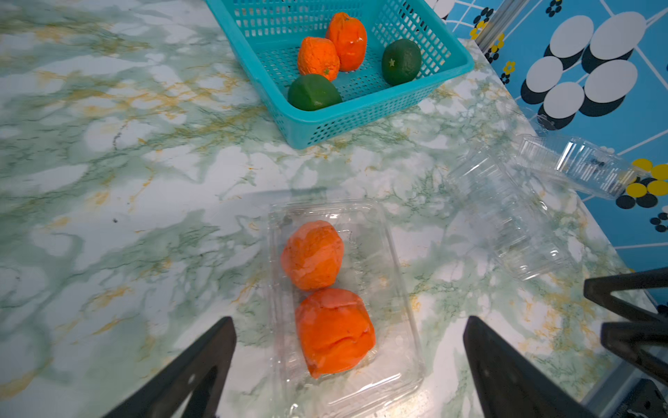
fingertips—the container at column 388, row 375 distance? approximately 21.2 cm
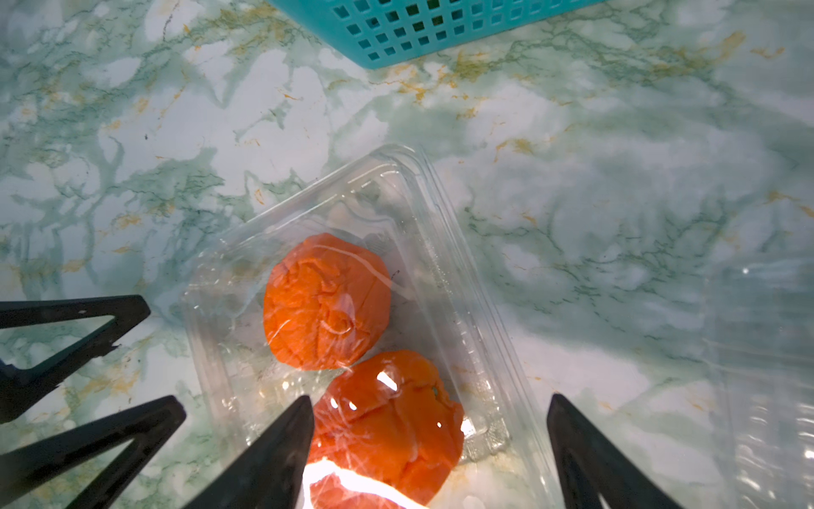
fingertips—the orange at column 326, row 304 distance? approximately 7.3 cm
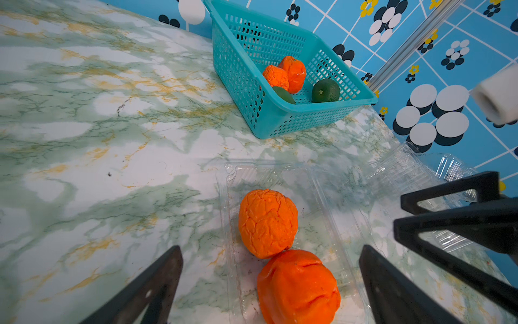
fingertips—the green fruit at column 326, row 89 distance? approximately 43.9 cm
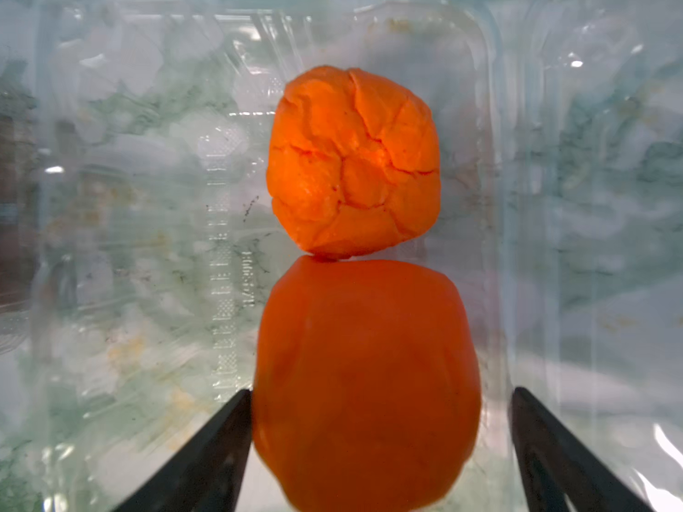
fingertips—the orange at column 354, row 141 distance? approximately 7.7 cm
